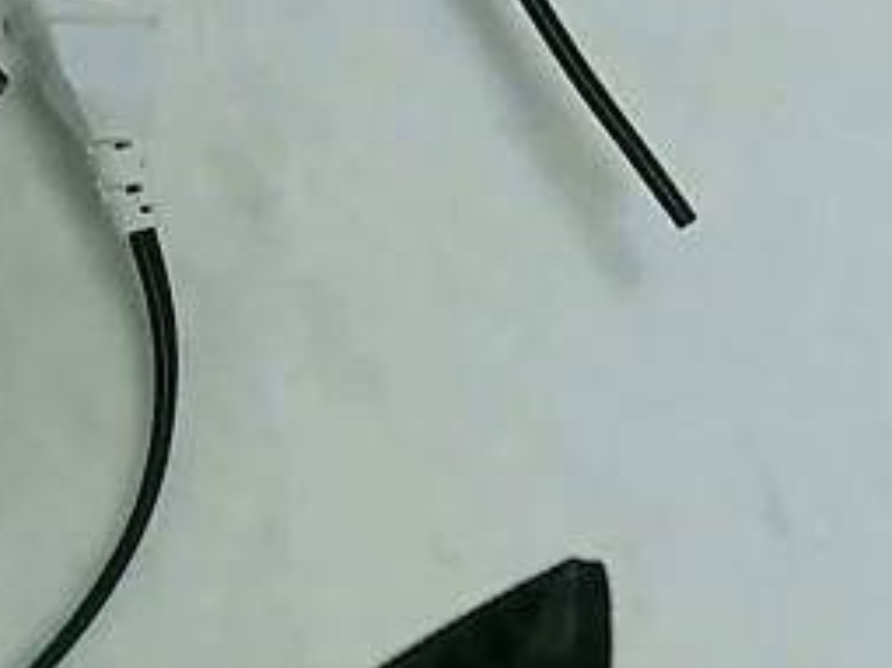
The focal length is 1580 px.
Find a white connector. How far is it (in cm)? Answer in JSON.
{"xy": [89, 43], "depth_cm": 26.8}
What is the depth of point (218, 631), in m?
0.283
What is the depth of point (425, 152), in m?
0.287
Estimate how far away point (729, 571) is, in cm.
29.7
